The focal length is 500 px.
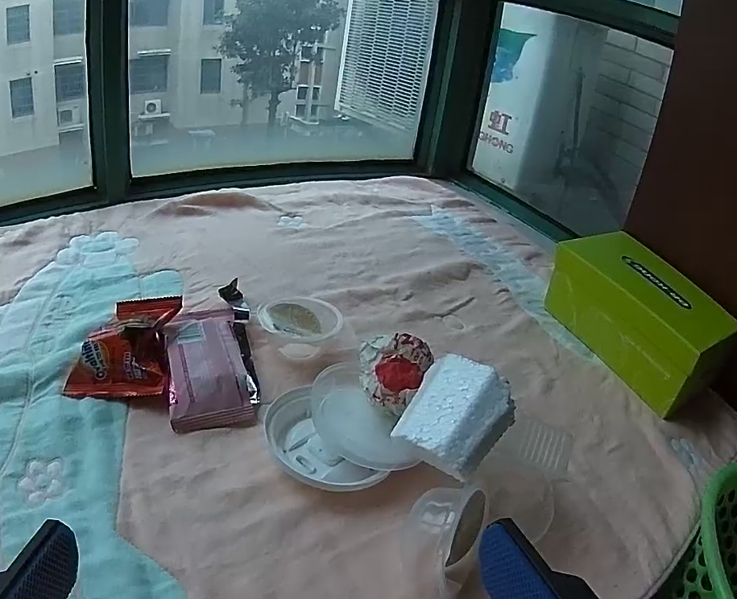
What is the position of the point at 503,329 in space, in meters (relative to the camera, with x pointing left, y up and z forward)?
(-0.145, -0.028, 0.516)

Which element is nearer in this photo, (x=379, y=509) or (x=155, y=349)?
(x=379, y=509)

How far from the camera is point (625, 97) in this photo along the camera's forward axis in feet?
3.739

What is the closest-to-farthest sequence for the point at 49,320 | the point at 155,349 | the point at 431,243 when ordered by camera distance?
1. the point at 155,349
2. the point at 49,320
3. the point at 431,243

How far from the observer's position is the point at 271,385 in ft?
1.242

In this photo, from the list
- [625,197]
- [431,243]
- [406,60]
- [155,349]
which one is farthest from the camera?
[625,197]

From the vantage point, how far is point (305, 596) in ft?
0.766

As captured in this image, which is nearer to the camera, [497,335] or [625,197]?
[497,335]

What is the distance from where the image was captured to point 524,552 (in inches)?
3.60

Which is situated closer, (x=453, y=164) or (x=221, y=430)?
(x=221, y=430)

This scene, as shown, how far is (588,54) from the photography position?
3.428ft

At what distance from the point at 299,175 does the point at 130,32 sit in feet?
1.217

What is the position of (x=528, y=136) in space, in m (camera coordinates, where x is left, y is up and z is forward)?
(-0.388, 0.392, 1.093)

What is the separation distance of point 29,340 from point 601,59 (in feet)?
4.426

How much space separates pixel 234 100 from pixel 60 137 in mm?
274

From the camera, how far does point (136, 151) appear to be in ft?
2.187

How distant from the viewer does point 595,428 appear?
1.333ft

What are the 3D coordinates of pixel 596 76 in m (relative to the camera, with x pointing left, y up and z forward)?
(-0.612, 0.596, 1.105)

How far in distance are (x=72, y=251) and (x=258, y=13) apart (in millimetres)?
459

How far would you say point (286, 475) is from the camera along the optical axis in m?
0.305

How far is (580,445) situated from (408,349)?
0.189 metres

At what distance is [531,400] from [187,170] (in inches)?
23.95

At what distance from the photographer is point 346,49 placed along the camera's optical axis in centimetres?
78.9
